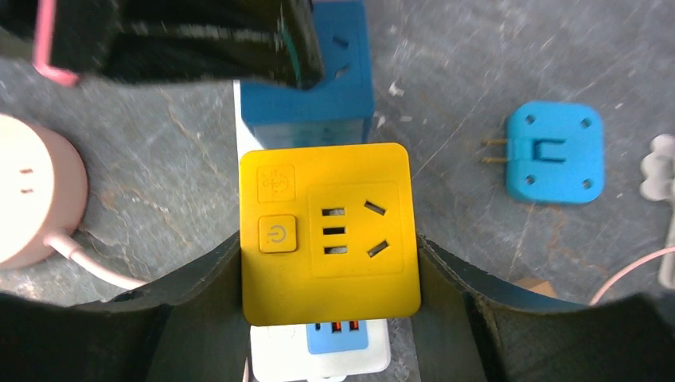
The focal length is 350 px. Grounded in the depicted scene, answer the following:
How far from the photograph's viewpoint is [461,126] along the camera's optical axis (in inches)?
9.37

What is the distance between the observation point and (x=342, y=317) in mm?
111

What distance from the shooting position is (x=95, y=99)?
25.0 cm

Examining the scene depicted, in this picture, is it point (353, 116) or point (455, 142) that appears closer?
point (353, 116)

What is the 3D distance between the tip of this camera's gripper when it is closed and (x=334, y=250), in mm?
35

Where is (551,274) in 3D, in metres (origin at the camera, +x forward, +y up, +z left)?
(0.223, -0.054, -0.141)

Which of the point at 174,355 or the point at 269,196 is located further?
the point at 269,196

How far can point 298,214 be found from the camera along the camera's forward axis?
0.115 m

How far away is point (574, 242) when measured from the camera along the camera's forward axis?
8.88 inches

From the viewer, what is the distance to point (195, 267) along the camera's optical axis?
0.315 feet

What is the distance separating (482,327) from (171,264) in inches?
8.53

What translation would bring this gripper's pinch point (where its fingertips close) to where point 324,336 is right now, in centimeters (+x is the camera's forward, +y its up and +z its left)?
(4.4, -6.4, 0.5)

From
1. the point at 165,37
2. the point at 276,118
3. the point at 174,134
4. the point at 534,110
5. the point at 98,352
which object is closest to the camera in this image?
the point at 98,352

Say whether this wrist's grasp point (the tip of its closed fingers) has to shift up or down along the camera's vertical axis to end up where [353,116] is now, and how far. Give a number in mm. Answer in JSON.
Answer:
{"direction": "up", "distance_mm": 50}

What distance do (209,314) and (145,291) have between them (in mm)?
17

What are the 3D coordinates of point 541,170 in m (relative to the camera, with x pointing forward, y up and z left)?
(0.216, 0.014, -0.130)

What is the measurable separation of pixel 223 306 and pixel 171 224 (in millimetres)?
161

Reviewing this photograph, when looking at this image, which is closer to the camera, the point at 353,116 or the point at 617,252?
the point at 353,116

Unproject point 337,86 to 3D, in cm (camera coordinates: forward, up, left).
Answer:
(15.1, 4.6, -0.1)

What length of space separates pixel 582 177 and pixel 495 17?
0.128 metres

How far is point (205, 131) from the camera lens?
244mm

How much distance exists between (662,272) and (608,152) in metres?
0.083

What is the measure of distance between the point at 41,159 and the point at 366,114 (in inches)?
8.26

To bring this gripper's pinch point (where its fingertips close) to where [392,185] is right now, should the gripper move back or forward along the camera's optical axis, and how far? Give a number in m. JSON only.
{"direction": "back", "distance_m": 0.033}

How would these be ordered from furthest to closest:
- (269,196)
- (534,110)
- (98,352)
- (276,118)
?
(534,110) > (276,118) > (269,196) > (98,352)

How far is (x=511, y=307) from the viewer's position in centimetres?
6.0

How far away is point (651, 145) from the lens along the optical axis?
0.232m
